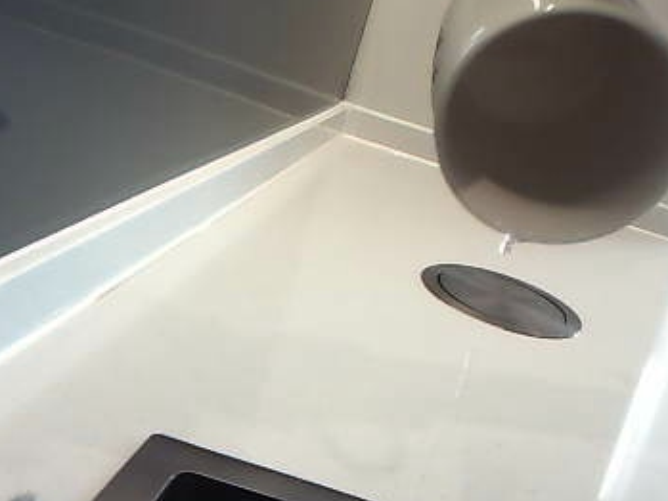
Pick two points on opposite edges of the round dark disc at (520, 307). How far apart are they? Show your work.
Actual size ≈ 16.5 cm
Edge pixels: (422, 272), (580, 329)
Apparent size = √((580 - 422)² + (329 - 272)²) = 168 px
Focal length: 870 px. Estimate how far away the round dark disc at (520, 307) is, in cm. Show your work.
Distance = focal length · actual size / apparent size = 870 · 16.5 / 168 = 85.4 cm
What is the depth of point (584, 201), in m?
0.319
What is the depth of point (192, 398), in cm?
52.5
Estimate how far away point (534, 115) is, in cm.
30.9
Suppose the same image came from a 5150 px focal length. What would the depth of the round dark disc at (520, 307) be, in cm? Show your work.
Distance = focal length · actual size / apparent size = 5150 · 16.5 / 168 = 505.8 cm
